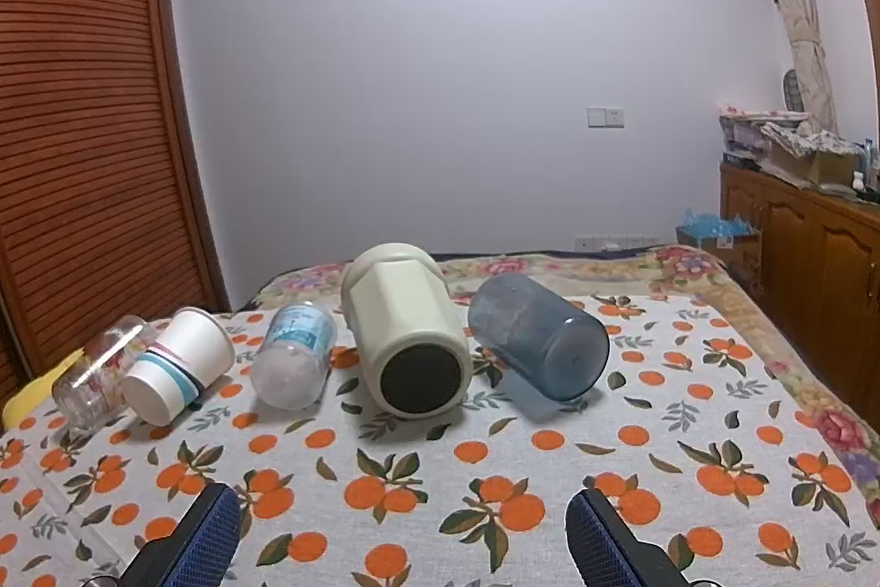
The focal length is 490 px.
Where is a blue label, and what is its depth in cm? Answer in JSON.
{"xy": [304, 324], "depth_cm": 36.4}
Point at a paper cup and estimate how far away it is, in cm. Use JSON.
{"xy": [193, 353], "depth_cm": 36.3}
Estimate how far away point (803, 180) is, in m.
1.22
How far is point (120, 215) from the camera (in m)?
1.01
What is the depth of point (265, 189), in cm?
224.4
